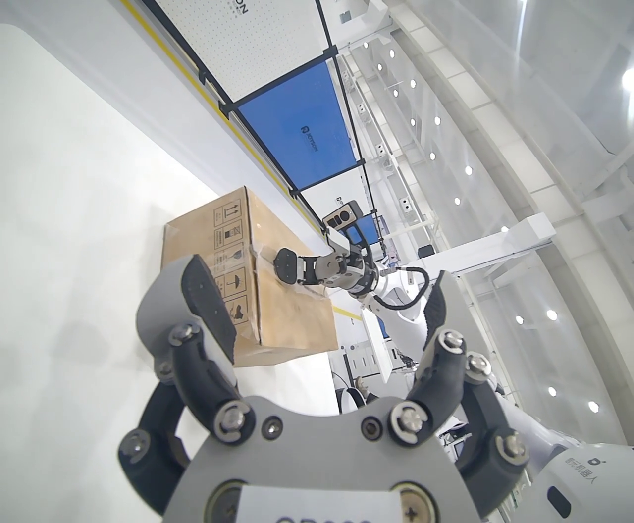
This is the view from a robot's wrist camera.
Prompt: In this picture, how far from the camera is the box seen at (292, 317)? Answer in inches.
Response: 14.8 inches

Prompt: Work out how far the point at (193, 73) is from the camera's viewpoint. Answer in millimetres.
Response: 1805 millimetres

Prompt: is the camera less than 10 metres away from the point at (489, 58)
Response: Yes

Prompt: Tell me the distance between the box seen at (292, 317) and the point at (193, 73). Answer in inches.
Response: 92.9 inches

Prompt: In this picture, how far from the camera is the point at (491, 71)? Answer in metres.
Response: 4.750 metres

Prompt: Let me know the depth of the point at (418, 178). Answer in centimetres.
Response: 675.8 centimetres

